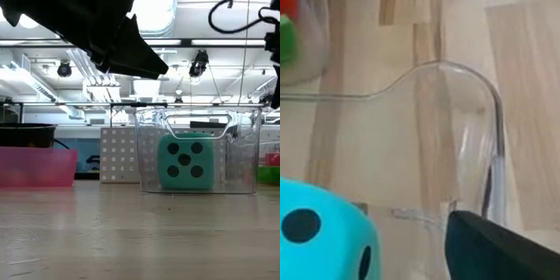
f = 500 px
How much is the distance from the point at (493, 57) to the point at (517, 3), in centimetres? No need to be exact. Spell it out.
Seven centimetres.
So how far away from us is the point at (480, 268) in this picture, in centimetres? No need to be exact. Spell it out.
Nine centimetres.
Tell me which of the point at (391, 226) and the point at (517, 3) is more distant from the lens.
The point at (517, 3).
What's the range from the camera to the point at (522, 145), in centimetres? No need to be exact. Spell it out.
Thirty-four centimetres.
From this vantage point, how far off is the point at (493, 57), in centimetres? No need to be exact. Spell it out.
Forty centimetres.
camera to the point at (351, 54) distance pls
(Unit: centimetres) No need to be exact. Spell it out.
Forty-one centimetres.
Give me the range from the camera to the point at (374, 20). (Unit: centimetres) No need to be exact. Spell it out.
Forty-four centimetres.
